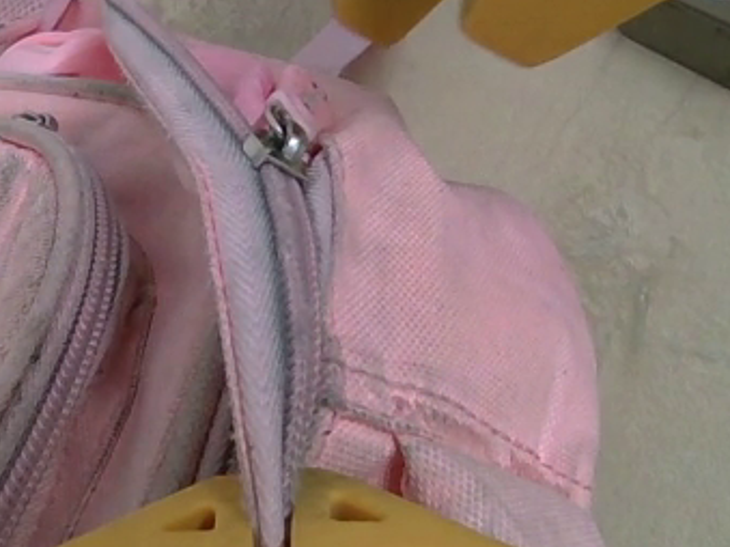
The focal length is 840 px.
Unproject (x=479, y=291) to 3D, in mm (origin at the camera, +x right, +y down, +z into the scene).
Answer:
(16, 2, 120)

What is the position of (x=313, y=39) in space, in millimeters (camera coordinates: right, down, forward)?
(-22, -98, 346)

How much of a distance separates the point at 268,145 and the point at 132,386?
0.159ft

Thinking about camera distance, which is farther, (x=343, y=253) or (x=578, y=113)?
(x=578, y=113)

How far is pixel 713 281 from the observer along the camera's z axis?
27.3cm

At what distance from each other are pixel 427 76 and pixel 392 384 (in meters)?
0.250

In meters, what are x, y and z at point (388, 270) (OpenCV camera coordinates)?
(0.003, -0.001, 0.111)

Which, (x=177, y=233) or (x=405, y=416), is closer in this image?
(x=405, y=416)

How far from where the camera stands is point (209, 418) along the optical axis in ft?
0.402

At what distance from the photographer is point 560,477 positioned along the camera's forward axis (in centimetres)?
11.5

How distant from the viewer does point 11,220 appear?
0.135 meters

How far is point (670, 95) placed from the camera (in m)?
0.314

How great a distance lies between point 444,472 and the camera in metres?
0.097

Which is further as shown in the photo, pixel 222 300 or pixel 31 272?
pixel 31 272

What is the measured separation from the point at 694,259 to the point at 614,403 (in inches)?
2.23

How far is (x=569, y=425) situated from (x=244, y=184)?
56 millimetres

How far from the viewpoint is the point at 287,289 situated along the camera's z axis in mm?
93

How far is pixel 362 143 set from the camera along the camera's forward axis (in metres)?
0.121

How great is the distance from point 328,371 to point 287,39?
0.930ft

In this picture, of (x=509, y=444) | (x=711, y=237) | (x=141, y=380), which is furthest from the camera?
(x=711, y=237)

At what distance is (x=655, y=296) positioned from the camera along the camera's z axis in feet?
0.897

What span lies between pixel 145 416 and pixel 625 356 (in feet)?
0.576

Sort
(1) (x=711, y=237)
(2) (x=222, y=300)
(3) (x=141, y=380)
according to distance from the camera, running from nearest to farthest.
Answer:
(2) (x=222, y=300) < (3) (x=141, y=380) < (1) (x=711, y=237)
